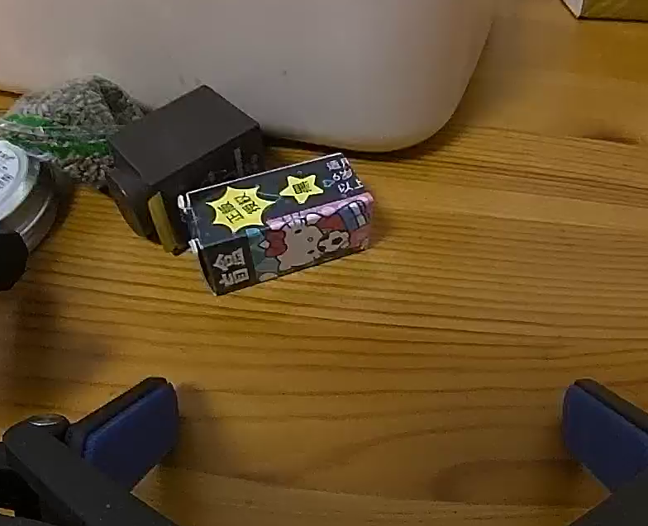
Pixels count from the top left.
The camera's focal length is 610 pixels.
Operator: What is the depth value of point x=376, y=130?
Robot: Looks like 19.8 centimeters.
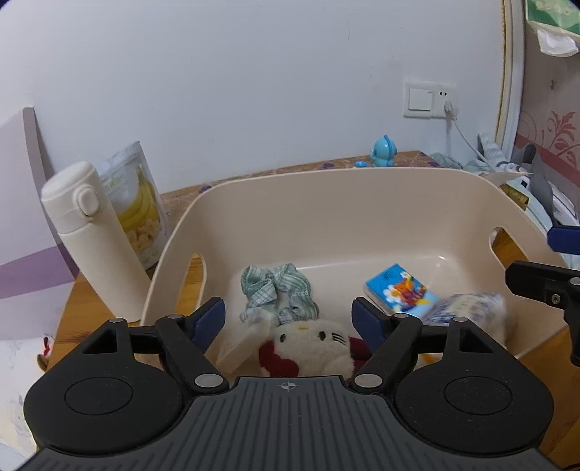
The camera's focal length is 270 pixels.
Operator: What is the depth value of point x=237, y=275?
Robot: Looks like 28.7 centimeters.
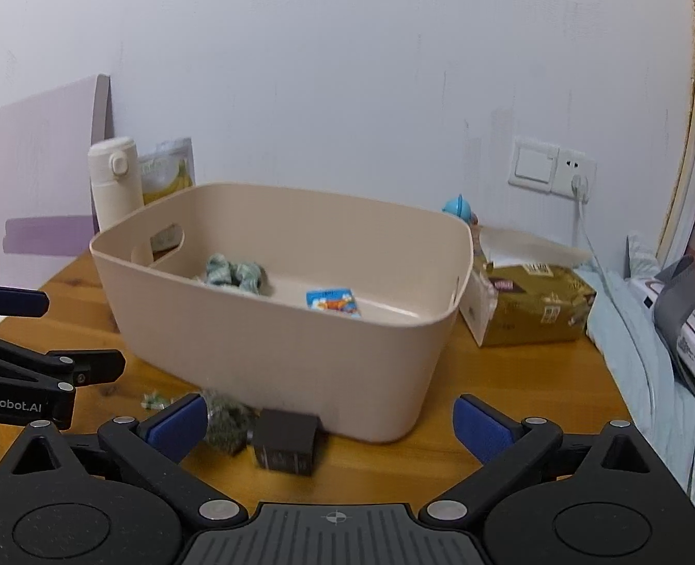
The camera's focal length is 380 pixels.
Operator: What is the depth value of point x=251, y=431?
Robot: Looks like 23.6 centimeters.
